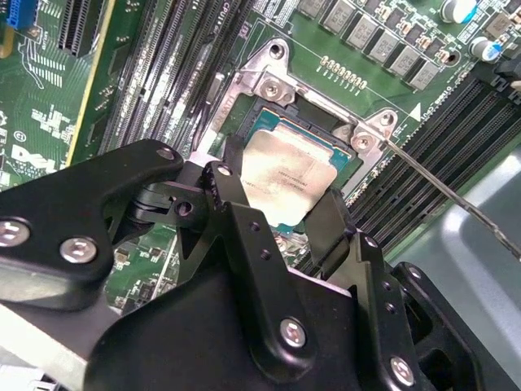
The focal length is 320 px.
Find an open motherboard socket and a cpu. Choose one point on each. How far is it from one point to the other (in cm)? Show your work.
Open motherboard socket: pixel (269, 81), depth ≈ 12.7 cm
Cpu: pixel (286, 169), depth ≈ 14.4 cm
Difference across the image ≈ 3.5 cm
Depth difference = 14.4 - 12.7 = 1.7 cm
Straight-line distance = √(difference across the image² + depth difference²) = √(3.5² + 1.7²) = 3.9 cm
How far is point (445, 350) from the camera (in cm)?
8.9
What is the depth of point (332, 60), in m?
0.13
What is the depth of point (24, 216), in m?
0.06
